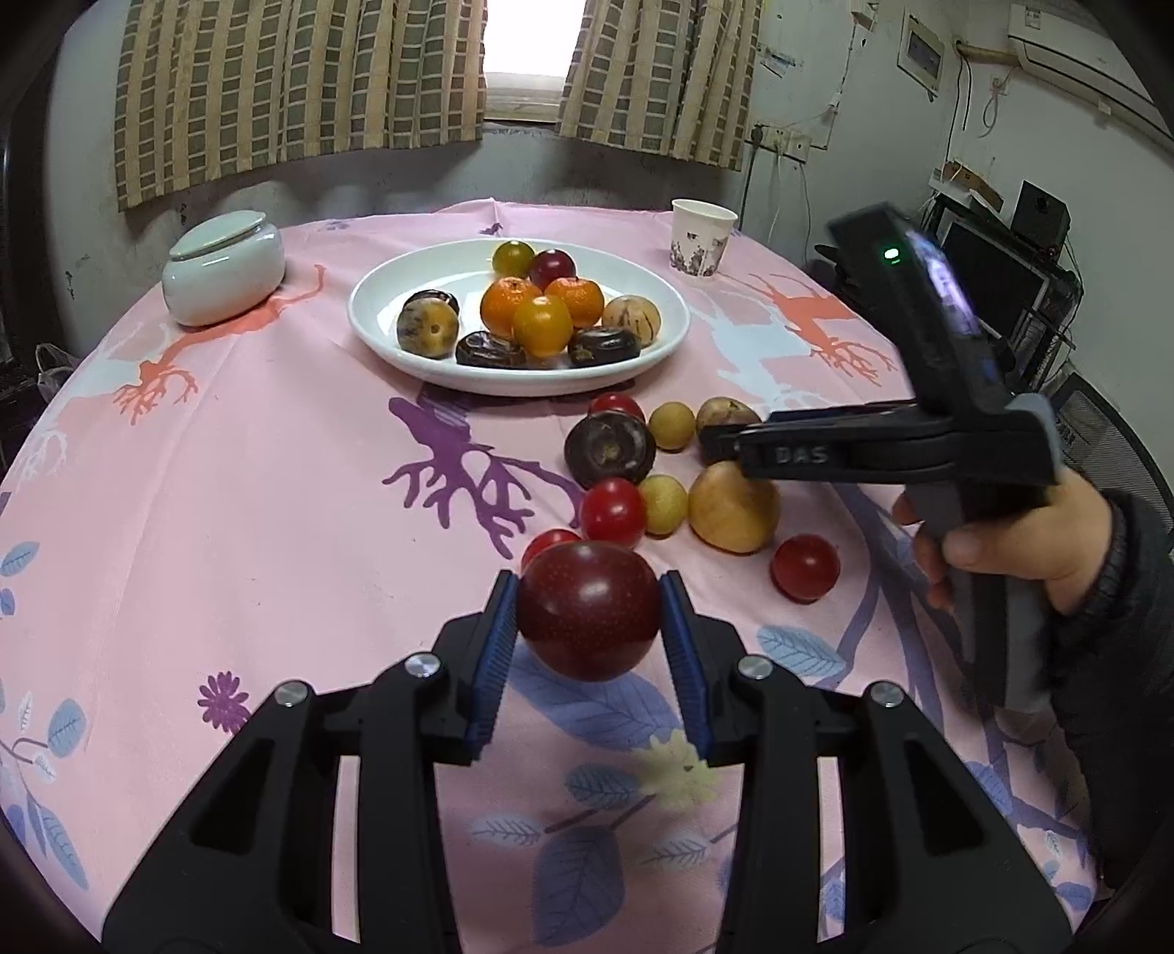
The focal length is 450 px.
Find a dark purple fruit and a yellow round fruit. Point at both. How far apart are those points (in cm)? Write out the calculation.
Dark purple fruit: pixel (609, 442), depth ≈ 21.2 cm
Yellow round fruit: pixel (666, 501), depth ≈ 20.0 cm
Offset in the image plane ≈ 3.7 cm
Depth offset = 21.2 − 20.0 = 1.2 cm
Total distance = √(offset in the image plane² + depth offset²) = √(3.7² + 1.2²) = 3.9 cm
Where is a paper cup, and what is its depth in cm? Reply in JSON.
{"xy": [703, 227], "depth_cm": 40.3}
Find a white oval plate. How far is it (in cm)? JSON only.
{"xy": [454, 266], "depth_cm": 36.9}
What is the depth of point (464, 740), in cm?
6.3
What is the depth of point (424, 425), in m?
0.225
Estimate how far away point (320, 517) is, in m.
0.185
